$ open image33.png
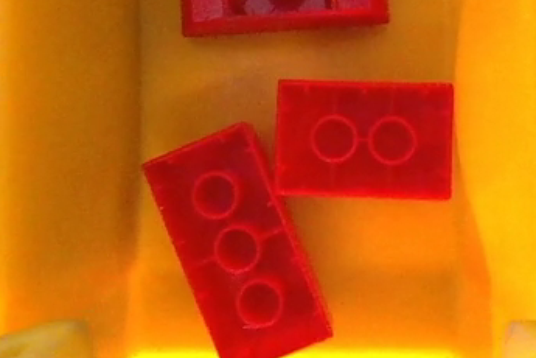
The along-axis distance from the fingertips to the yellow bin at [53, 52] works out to 6.2 cm.
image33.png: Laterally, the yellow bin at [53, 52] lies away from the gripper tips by 5.5 cm left.
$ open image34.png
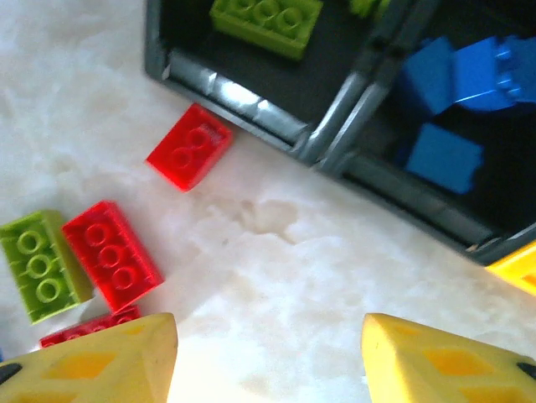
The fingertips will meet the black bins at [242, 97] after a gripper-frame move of 1.5 cm left, 4.6 cm up and 13.1 cm forward.
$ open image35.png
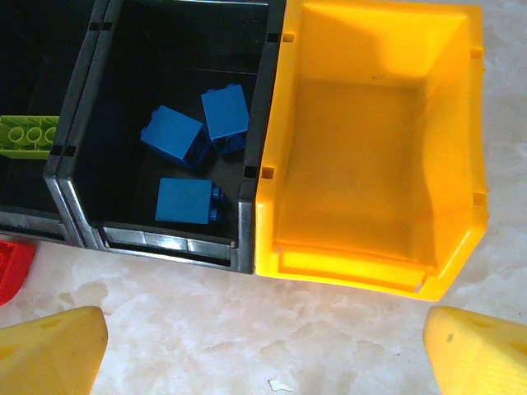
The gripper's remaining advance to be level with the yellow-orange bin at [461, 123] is 11.6 cm.
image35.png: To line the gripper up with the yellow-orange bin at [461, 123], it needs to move 11.4 cm right.
